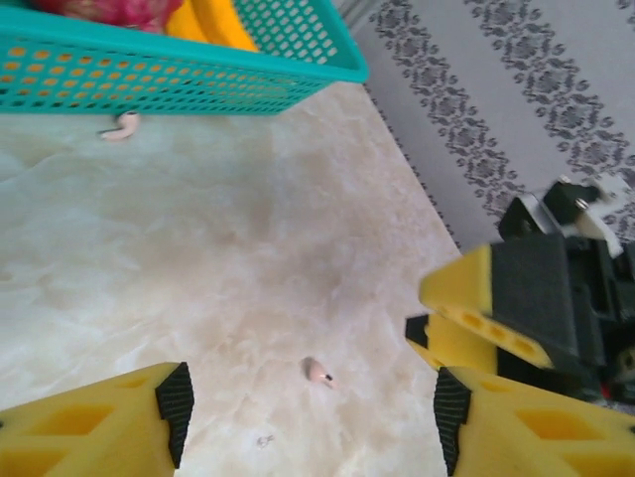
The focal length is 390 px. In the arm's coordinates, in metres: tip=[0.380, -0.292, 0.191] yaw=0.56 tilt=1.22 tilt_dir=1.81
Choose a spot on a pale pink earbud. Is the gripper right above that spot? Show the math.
Pale pink earbud: pixel (317, 374)
Going straight down, the gripper lands at: (97, 460)
Error right in the image ≈ 0.139 m
Error up in the image ≈ 0.072 m
Image right, in the arm's axes = (cos(yaw), sin(yaw)) = (cos(0.56), sin(0.56)) = (0.847, 0.531)
Image up, in the arm's axes = (-sin(yaw), cos(yaw)) = (-0.531, 0.847)
Move = error right * image right + error up * image up = 0.139 * (0.847, 0.531) + 0.072 * (-0.531, 0.847) = (0.080, 0.135) m
New position = tip + move = (0.380, -0.292) + (0.080, 0.135) = (0.460, -0.157) m
Length of the move = sqrt(0.080^2 + 0.135^2) = 0.157 m
Lined up (within 0.02 m)? 0.157 >= 0.02, so no
